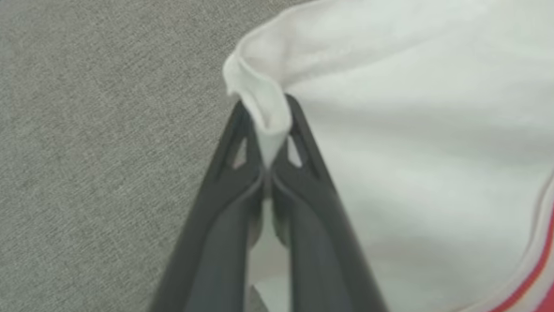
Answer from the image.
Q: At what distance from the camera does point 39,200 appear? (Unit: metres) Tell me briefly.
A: In camera coordinates, point 39,200 has a depth of 0.205 m.
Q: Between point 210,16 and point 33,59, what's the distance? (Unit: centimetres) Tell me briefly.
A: The 3D distance between point 210,16 and point 33,59 comes to 9.8 cm.
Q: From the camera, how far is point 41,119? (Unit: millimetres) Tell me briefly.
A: The range from the camera to point 41,119 is 214 mm.
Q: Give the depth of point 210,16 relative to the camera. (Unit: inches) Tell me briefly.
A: Point 210,16 appears at a camera distance of 8.1 in.
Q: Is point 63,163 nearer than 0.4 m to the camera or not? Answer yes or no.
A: yes
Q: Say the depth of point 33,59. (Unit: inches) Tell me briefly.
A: Seen from the camera, point 33,59 lies at a depth of 8.8 in.
